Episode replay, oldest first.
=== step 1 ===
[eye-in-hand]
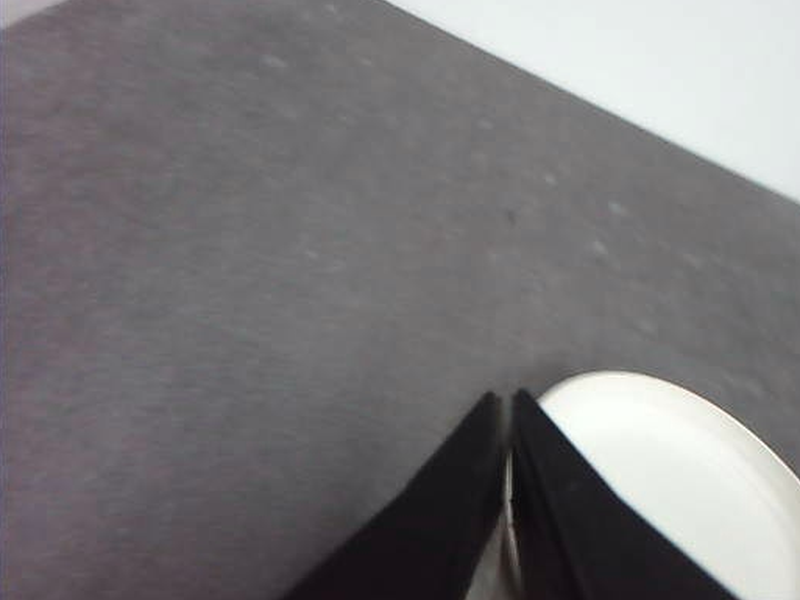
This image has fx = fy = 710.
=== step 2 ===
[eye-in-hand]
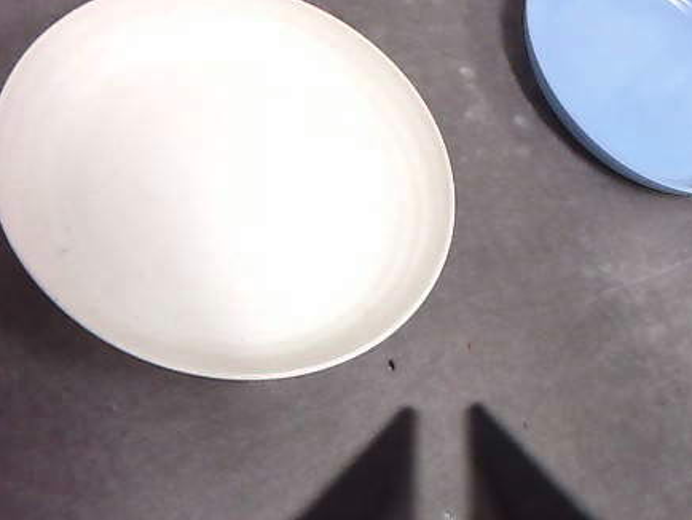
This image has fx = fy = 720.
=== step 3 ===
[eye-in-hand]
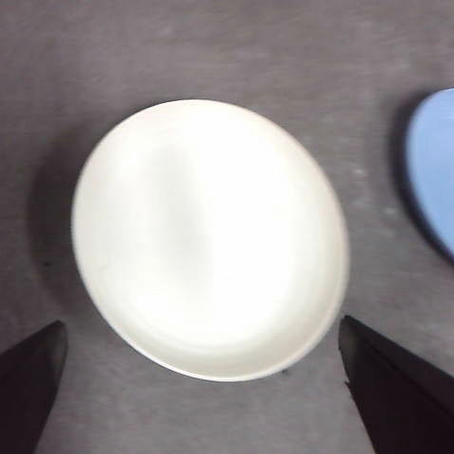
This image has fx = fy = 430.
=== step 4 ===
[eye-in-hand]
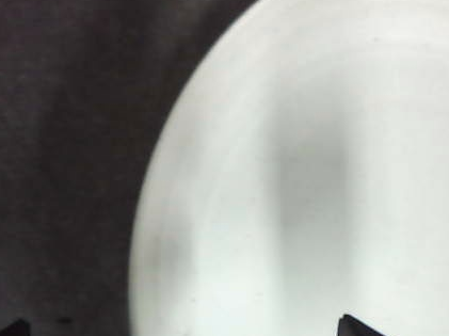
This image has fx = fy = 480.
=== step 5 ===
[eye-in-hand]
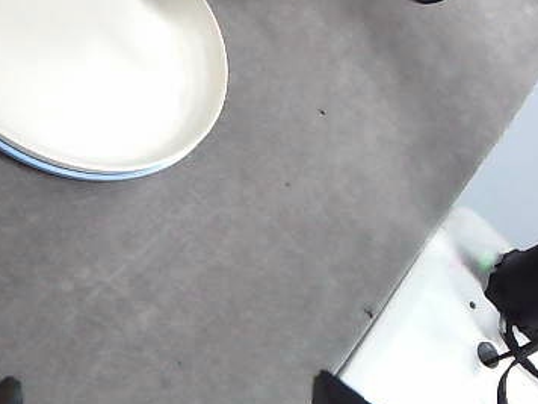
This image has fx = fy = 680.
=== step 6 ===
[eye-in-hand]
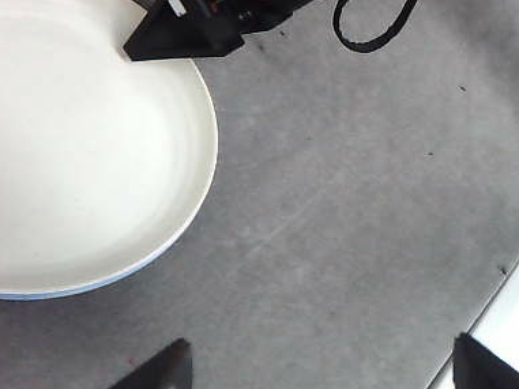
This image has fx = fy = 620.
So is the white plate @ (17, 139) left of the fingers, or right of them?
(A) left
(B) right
(A) left

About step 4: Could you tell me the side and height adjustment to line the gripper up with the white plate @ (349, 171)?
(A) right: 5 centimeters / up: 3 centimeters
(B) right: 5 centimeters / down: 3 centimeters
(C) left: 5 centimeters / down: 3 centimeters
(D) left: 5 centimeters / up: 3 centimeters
(A) right: 5 centimeters / up: 3 centimeters

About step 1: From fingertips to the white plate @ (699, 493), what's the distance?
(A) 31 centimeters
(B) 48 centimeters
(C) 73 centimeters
(A) 31 centimeters

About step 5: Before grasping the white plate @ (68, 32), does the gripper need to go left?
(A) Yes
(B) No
(A) Yes

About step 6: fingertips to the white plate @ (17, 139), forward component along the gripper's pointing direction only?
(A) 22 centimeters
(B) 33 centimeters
(A) 22 centimeters

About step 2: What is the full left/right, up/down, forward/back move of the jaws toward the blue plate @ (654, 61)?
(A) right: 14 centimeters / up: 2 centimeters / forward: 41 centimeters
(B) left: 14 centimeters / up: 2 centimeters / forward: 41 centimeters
(A) right: 14 centimeters / up: 2 centimeters / forward: 41 centimeters

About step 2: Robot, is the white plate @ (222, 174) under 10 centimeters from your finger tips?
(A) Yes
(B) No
(B) No

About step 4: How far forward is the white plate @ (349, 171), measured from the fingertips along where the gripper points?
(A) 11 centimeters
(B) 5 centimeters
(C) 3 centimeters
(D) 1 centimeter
(B) 5 centimeters

